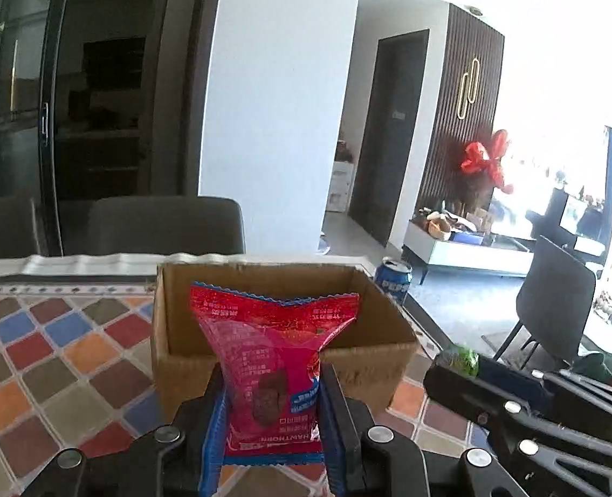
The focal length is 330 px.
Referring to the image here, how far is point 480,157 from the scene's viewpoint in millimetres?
2354

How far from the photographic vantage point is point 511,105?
7.855ft

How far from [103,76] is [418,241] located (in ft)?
10.866

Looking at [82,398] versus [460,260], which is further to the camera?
[460,260]

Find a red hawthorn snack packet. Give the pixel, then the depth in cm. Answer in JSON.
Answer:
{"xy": [272, 353], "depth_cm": 9.1}

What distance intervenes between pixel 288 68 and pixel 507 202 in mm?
2586

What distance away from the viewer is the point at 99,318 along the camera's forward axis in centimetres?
43.3

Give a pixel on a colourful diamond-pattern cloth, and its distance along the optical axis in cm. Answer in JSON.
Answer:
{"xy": [23, 380], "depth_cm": 28.3}

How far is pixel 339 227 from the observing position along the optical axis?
10.951 feet

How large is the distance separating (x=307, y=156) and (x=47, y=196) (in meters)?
1.238

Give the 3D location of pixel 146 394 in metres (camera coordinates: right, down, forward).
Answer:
(-0.186, 0.170, 0.330)

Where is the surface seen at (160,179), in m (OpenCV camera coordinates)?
(-0.691, -0.349, 1.476)

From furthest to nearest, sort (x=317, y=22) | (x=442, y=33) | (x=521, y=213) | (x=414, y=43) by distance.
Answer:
(x=521, y=213)
(x=414, y=43)
(x=442, y=33)
(x=317, y=22)

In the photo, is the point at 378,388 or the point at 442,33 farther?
the point at 442,33

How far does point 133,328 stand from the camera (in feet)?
1.423

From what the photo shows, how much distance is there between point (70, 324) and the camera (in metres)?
0.405

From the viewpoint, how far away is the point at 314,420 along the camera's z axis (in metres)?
0.094

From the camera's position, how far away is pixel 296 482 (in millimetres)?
268

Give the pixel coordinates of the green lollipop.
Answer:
(460, 360)

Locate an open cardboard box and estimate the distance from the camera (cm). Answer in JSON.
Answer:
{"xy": [379, 359], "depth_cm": 26.7}

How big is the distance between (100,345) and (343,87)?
4.497ft
